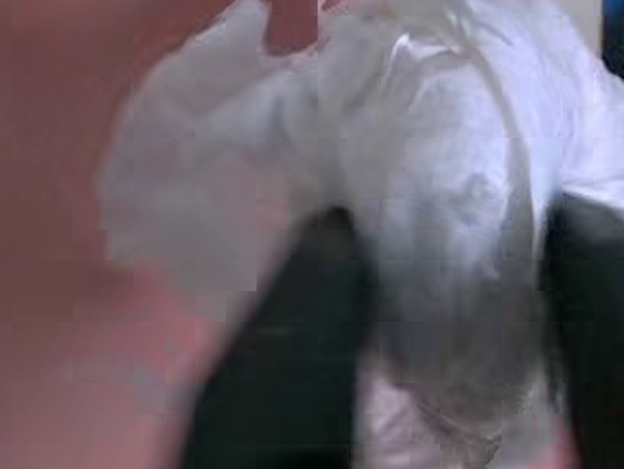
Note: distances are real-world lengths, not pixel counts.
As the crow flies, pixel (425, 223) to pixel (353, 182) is 1 centimetre.
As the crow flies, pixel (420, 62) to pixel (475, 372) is 4 centimetres.
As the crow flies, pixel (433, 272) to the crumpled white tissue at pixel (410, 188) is 1 centimetre.
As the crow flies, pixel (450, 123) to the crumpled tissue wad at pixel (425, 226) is 1 centimetre.
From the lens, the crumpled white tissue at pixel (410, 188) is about 8 centimetres away.
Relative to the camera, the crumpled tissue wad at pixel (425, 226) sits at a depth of 8 centimetres.
